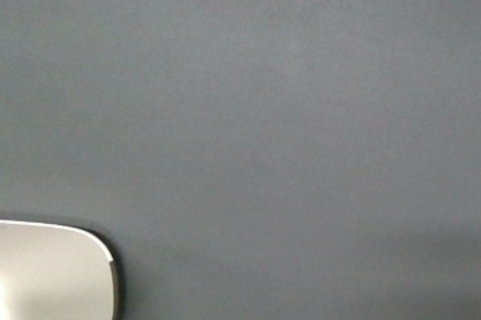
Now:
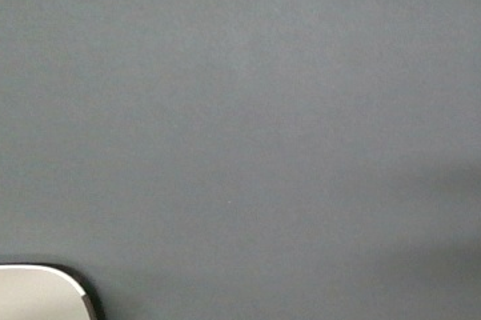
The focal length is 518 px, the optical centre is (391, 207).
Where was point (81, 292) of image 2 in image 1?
[109, 258]
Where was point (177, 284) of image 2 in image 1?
[199, 263]
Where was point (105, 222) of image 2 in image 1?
[143, 195]
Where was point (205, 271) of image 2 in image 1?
[228, 254]
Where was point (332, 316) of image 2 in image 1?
[338, 312]
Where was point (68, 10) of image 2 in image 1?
[148, 1]
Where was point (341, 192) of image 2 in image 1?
[365, 197]
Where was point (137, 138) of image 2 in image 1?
[188, 123]
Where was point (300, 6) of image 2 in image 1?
[354, 27]
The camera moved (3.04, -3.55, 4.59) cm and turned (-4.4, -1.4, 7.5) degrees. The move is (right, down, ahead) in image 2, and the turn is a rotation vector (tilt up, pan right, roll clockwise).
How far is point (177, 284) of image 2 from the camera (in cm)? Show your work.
In image 1: (199, 263)
Lens distortion: small
Without the rotation = (199, 263) rotated by (4.4, 1.4, -7.5) degrees = (221, 246)
Disparity in x = 221 - 177 = 44 px
Pixels from centre = 221 - 391 = -170 px
Depth = (focal length · move right - pixels from centre · move ahead) / disparity = (518 · 3.04 - (-170) · 4.59) / 44 = (1574.72 - (-780.3)) / 44 = 2355.02 / 44 = 53.5 cm
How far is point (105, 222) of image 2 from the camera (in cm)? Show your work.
In image 1: (143, 195)
Lens distortion: small
Without the rotation = (143, 195) rotated by (4.4, 1.4, -7.5) degrees = (156, 187)
Disparity in x = 156 - 105 = 51 px
Pixels from centre = 156 - 391 = -235 px
Depth = (focal length · move right - pixels from centre · move ahead) / disparity = (518 · 3.04 - (-235) · 4.59) / 51 = (1574.72 - (-1078.65)) / 51 = 2653.37 / 51 = 52.0 cm
